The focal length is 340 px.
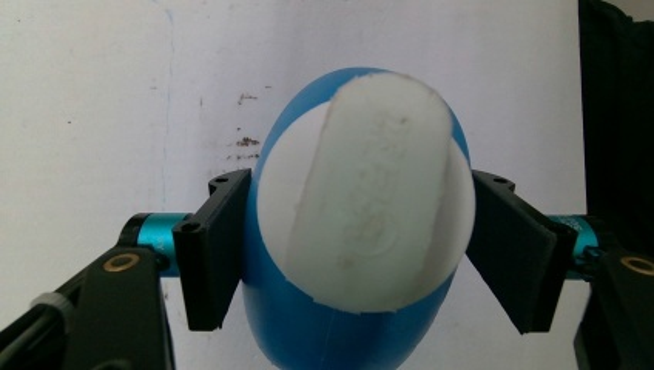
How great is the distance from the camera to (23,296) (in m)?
0.24

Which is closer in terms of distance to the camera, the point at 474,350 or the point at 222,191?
the point at 222,191

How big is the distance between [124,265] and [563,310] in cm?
26.4

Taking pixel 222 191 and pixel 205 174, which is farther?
pixel 205 174

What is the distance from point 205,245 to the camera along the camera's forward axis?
2.91 inches

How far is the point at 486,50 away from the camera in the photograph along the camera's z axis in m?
0.24

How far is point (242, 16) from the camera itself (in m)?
0.25

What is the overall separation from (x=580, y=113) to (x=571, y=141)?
2.1cm

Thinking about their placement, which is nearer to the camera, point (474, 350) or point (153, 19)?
point (474, 350)

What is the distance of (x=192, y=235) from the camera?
0.07 m

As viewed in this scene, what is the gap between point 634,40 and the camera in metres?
0.34

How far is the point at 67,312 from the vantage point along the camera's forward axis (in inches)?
2.52

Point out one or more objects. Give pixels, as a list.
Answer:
- blue bottle (346, 324)

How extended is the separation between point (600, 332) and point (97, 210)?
0.935ft

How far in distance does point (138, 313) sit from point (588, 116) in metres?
0.44

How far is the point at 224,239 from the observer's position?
0.08 metres

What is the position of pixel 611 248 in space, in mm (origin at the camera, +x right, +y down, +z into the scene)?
(66, 15, 78)

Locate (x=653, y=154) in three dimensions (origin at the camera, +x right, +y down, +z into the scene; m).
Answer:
(0.331, -0.031, 0.338)
